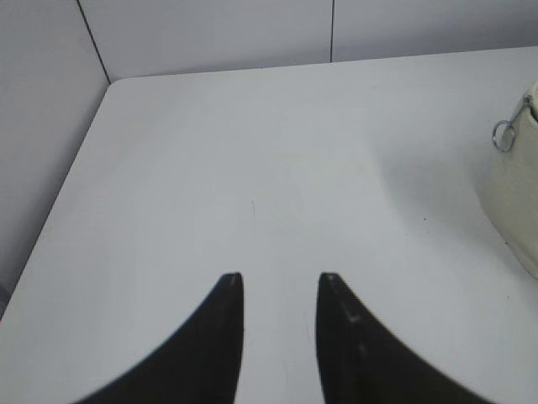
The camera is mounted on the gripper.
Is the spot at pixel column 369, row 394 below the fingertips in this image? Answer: yes
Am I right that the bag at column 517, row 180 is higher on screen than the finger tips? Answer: yes
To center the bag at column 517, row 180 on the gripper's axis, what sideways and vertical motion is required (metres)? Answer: 0.223 m right, 0.055 m down
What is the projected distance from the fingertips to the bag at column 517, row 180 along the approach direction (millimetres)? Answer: about 262 mm
